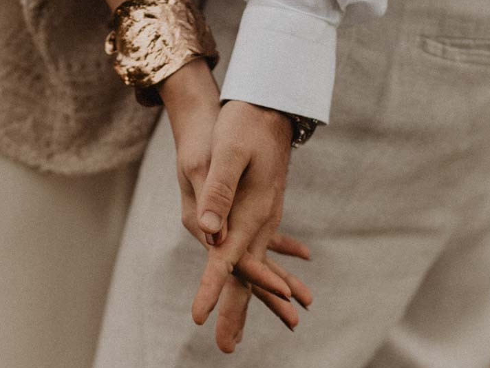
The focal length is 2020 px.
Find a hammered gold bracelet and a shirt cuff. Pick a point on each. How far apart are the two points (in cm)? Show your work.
Hammered gold bracelet: at (157, 41), depth ~ 151.2 cm
Shirt cuff: at (283, 61), depth ~ 146.4 cm
Gap in the image plane ~ 9.5 cm
Depth gap = 151.2 - 146.4 = 4.8 cm
Total distance = sqrt(gap in the image plane**2 + depth gap**2) = sqrt(9.5**2 + 4.8**2) = 10.6 cm
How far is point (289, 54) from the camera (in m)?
1.464
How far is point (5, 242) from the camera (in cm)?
179.9
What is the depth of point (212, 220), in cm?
145.0
